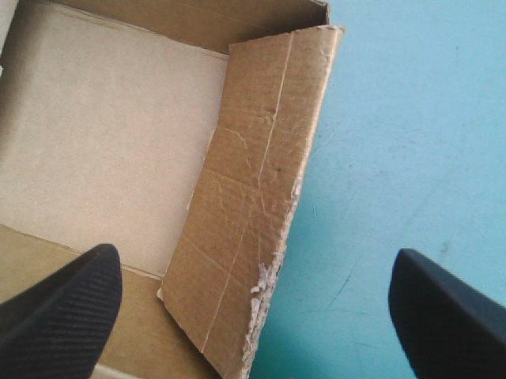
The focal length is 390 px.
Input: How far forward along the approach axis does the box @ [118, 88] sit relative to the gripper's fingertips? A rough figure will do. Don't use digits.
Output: nineteen centimetres
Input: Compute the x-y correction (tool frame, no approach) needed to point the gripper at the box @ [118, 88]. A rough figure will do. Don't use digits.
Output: left ten centimetres; up three centimetres
